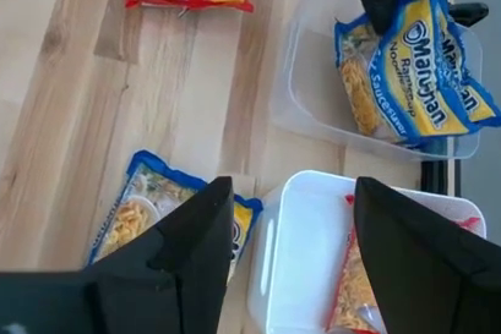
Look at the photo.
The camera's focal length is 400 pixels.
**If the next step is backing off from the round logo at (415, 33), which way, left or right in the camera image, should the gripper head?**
Left.

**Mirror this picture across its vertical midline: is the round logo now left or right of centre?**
Left.

